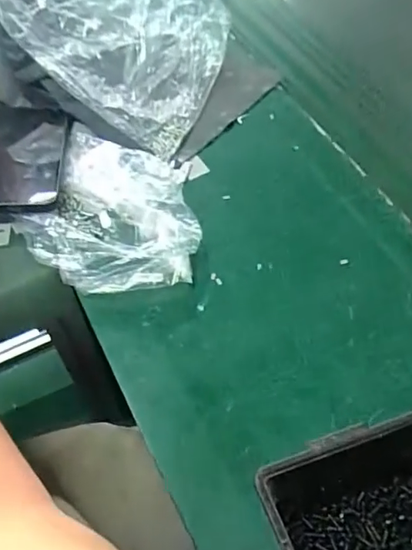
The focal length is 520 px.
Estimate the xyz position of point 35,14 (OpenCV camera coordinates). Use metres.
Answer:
(-0.180, -0.273, 0.546)

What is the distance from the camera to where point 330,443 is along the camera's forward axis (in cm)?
29.3

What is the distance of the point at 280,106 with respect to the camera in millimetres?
548

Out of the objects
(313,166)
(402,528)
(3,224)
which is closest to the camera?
(402,528)

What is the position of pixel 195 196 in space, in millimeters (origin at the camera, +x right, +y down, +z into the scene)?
(-10, -72, 485)

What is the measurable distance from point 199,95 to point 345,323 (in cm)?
28.7

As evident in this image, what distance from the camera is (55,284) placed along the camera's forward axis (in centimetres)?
42.1

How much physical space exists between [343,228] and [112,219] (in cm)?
20.3

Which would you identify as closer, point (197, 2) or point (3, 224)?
point (3, 224)

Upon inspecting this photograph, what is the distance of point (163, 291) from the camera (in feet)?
1.377

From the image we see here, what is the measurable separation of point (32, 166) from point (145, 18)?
9.04 inches

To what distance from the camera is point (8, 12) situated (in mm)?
516

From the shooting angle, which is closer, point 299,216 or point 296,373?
point 296,373

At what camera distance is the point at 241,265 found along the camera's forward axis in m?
0.438

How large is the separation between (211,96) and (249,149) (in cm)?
7.9

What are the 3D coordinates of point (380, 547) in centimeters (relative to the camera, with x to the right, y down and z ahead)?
(10.6, 16.5, 31.2)

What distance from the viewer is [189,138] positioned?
0.519 meters

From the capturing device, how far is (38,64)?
50.6cm

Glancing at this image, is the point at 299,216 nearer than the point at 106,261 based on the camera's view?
No

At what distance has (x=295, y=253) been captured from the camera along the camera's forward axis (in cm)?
44.7

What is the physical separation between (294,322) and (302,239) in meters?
0.082

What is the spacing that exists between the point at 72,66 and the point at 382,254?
1.141 ft

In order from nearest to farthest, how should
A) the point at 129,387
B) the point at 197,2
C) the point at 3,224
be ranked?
the point at 129,387 < the point at 3,224 < the point at 197,2
